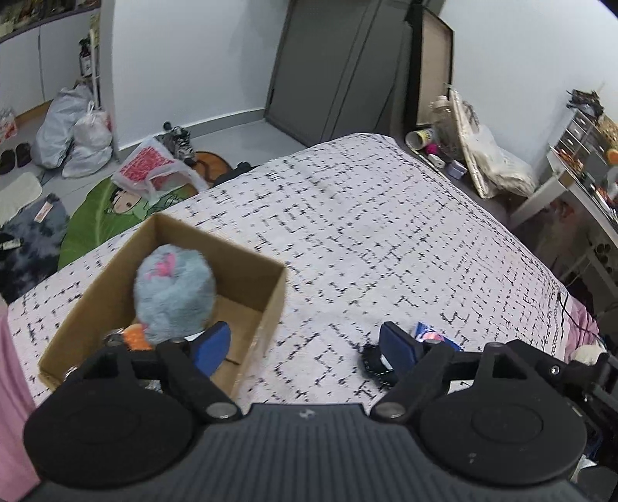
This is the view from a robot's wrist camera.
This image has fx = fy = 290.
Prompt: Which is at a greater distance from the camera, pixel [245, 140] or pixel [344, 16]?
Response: I think pixel [245, 140].

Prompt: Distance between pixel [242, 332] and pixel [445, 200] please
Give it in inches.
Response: About 20.5in.

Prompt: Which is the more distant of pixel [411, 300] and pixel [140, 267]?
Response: I think pixel [411, 300].

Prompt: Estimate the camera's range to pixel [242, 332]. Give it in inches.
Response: Around 11.9in.

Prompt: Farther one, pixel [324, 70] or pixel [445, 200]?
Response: Pixel [324, 70], I'd say.

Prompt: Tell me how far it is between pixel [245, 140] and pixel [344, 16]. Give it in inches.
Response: Approximately 33.2in.

